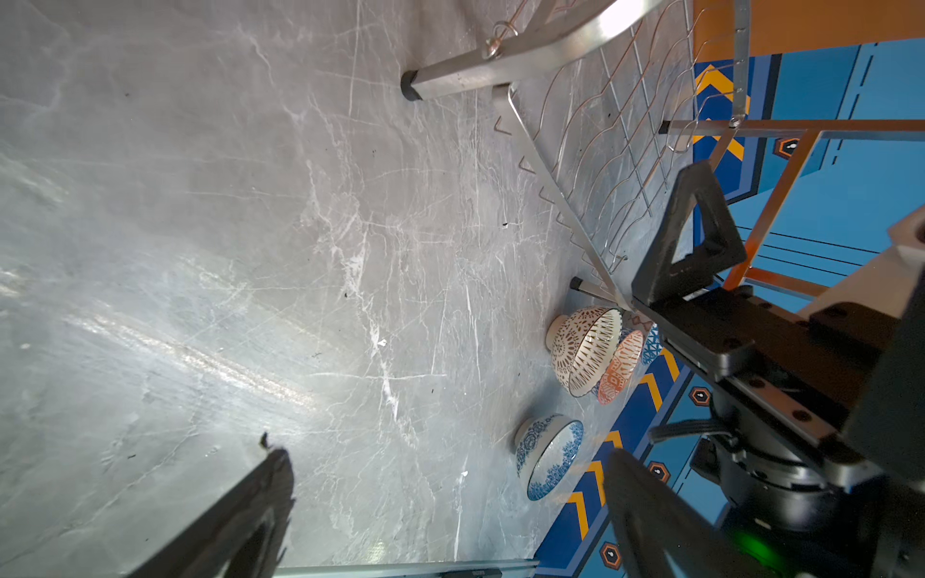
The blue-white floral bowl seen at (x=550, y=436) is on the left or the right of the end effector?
right

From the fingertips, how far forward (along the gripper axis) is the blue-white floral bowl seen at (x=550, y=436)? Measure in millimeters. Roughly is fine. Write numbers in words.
two hundred twenty-six millimetres

